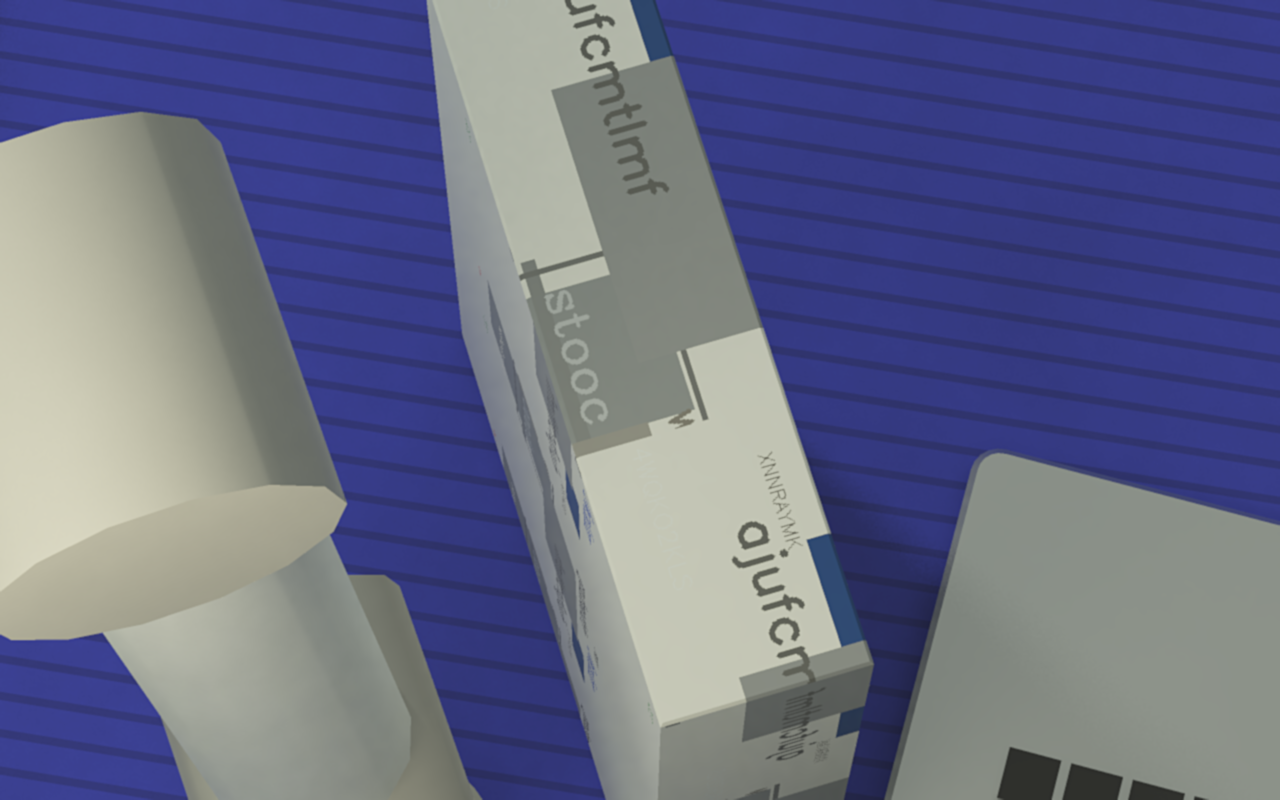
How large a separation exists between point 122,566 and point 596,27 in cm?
34.5

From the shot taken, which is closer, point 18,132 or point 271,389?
point 271,389

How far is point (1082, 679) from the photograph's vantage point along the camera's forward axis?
4.528 ft

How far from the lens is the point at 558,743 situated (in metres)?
1.39

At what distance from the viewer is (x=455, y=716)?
4.554 feet

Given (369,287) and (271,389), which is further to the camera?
(369,287)

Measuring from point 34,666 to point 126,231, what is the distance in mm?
590

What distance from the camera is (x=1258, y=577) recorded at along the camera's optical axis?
1.39m

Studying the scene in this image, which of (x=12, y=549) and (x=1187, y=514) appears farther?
(x=1187, y=514)

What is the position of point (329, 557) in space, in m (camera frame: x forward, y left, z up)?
(0.981, 0.067, -0.034)

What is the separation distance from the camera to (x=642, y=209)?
1124mm

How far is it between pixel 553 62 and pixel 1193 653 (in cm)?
35.0

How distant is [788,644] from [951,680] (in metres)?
0.29

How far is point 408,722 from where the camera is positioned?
115.5 centimetres

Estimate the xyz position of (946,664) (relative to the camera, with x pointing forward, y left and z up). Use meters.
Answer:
(1.381, -0.093, -0.080)

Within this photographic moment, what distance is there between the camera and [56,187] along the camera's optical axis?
0.82 metres

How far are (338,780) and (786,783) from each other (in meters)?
0.15

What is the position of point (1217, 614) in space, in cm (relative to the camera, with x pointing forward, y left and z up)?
(138.6, -17.5, -6.5)

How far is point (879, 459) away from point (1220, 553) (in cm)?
10.8

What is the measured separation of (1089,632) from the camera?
1.38 metres

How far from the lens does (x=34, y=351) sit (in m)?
0.81
